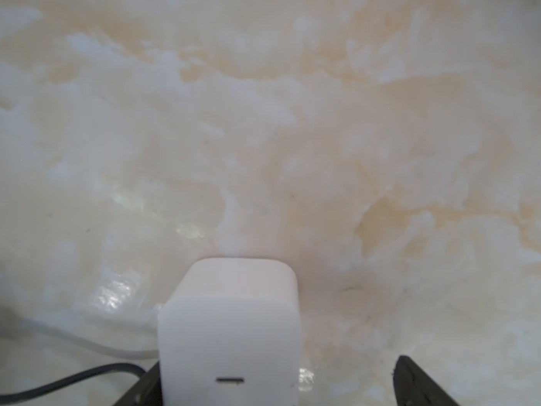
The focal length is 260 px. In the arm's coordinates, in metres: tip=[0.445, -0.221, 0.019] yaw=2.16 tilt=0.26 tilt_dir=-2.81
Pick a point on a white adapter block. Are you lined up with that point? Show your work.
White adapter block: at (229, 316)
Going straight down, the gripper lands at: (286, 372)
Error right in the picture ~ -0.016 m
Error up in the picture ~ 0.034 m
Picture right, in the arm's axes = (cos(yaw), sin(yaw)) = (cos(2.16), sin(2.16)) = (-0.556, 0.831)
Picture up, in the arm's axes = (-sin(yaw), cos(yaw)) = (-0.831, -0.556)
Move = error right * picture right + error up * picture up = -0.016 * (-0.556, 0.831) + 0.034 * (-0.831, -0.556) = (-0.019, -0.032) m
Goal = tip + move = (0.445, -0.221) + (-0.019, -0.032) = (0.426, -0.253) m
Length of the move = sqrt((-0.019)**2 + (-0.032)**2) = 0.037 m
Lined up (within 0.02 m)? 0.037 >= 0.02, so no
